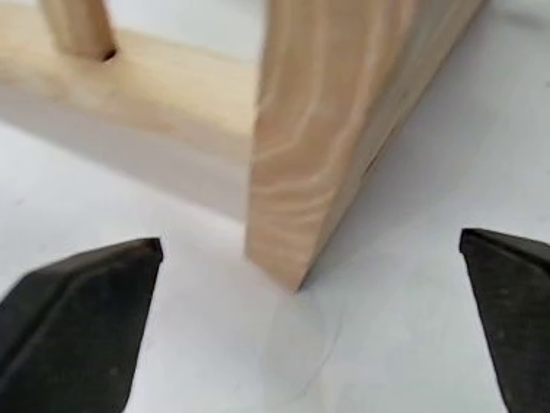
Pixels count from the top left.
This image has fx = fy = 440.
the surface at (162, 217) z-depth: 20 centimetres
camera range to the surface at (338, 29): 9 centimetres
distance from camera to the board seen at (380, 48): 9 centimetres
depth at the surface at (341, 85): 10 centimetres
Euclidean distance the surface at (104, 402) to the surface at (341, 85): 8 centimetres
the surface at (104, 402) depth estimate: 7 centimetres
